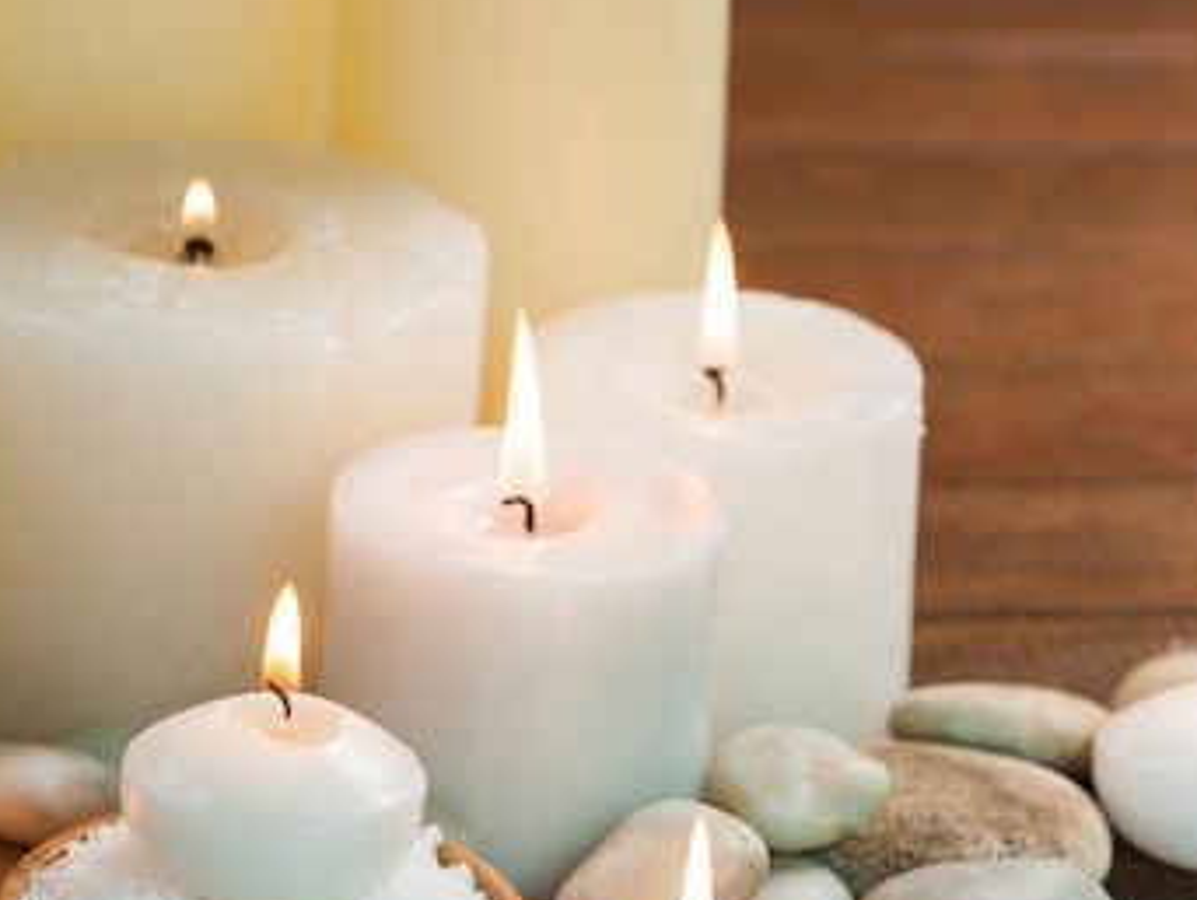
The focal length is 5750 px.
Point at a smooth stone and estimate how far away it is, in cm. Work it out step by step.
Position in the image: (971, 814)
Endpoints: (817, 852), (1100, 810)
Size in the image = sqrt((1100 - 817)^2 + (852 - 810)^2) = 286 px
True size: about 4.8 cm
Distance = focal length * true size / size in the image = 5750 * 4.8 / 286 = 96.5 cm
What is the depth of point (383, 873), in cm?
85.8
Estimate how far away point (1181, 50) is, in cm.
138.6
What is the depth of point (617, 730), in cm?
95.3
